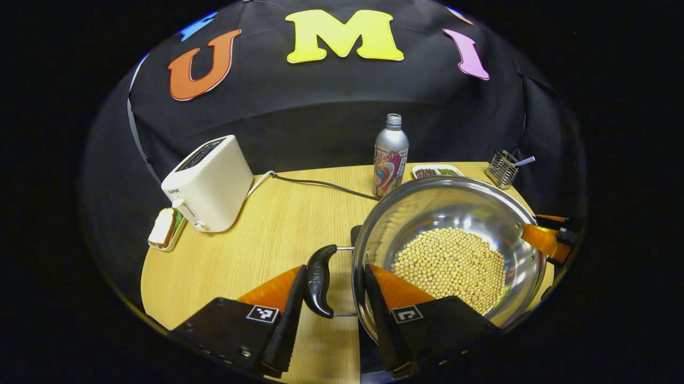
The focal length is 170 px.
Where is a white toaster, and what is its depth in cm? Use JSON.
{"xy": [211, 181], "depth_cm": 24.4}
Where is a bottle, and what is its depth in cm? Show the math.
Position in the image: (390, 154)
Edges: (374, 154), (407, 156)
Apparent size = √((407 − 374)² + (156 − 154)²) = 33 px
True size ≈ 5.6 cm
Depth = focal length × true size ÷ apparent size = 170 × 5.6 ÷ 33 = 28.8 cm
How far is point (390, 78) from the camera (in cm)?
38.1
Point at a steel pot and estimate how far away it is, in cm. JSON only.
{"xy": [449, 234], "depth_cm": 19.5}
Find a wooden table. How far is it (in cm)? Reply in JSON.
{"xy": [267, 234], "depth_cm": 28.8}
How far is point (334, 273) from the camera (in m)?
0.226
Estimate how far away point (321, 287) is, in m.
0.114
